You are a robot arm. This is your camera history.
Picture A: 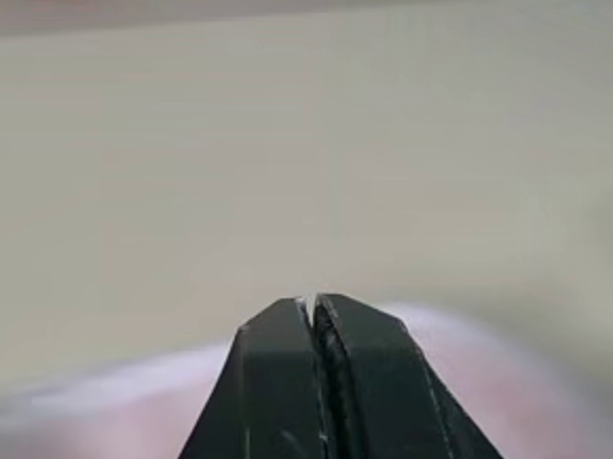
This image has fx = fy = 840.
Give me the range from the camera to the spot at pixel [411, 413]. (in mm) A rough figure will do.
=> 71 mm.
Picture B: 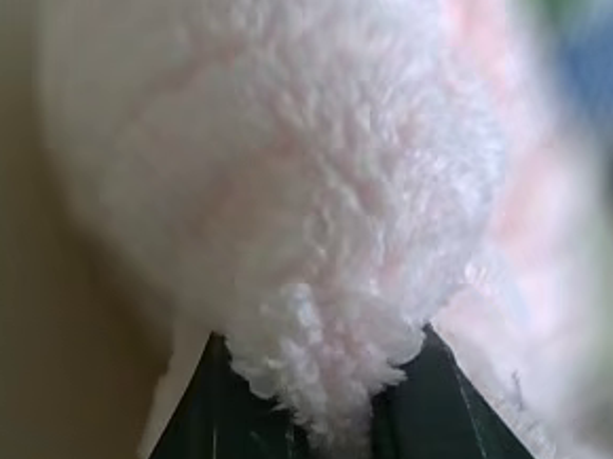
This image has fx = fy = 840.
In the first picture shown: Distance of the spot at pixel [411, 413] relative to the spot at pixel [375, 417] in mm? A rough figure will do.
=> 3 mm.
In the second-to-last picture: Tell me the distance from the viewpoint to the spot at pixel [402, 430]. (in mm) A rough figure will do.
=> 69 mm.
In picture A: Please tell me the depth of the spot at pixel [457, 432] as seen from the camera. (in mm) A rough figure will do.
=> 71 mm.
